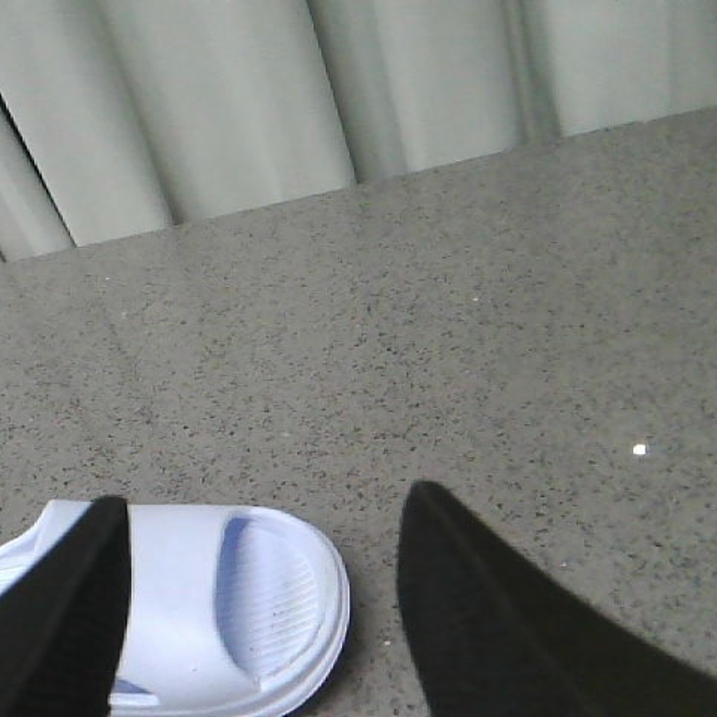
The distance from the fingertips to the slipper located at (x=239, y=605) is 198 mm.
